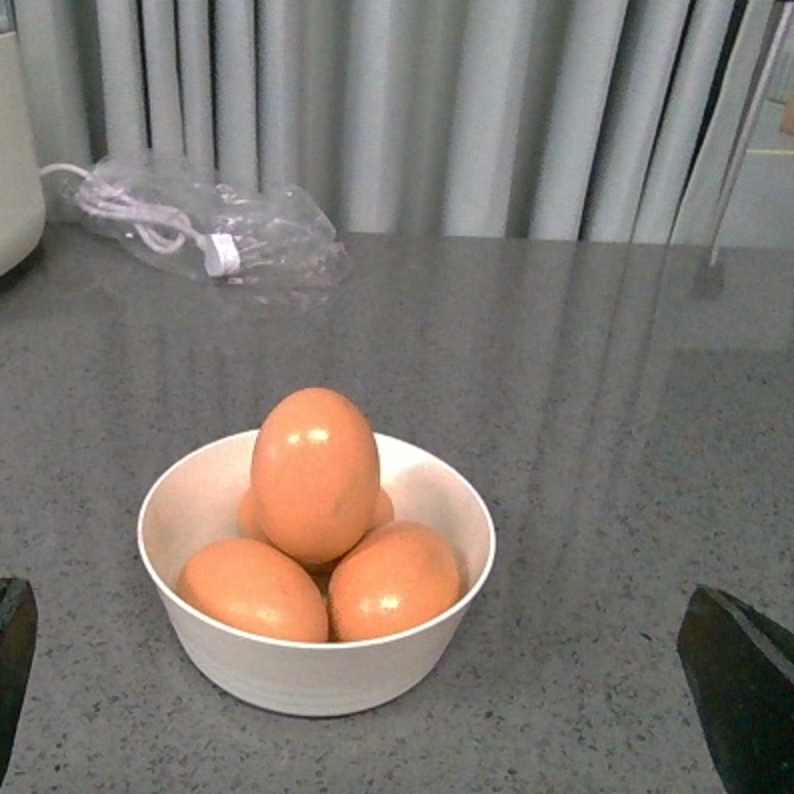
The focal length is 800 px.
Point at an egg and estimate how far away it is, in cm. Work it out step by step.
Pixel: (313, 471)
Opposite edges: (315, 389), (315, 563)
Span in pixels = 563 - 389 = 174 px
Real span ≈ 5.7 cm
Depth = focal length × real span / span in pixels = 800 × 5.7 / 174 = 26.2 cm
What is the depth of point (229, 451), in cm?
30.7
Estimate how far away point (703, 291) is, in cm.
60.2
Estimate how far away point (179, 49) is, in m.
0.637
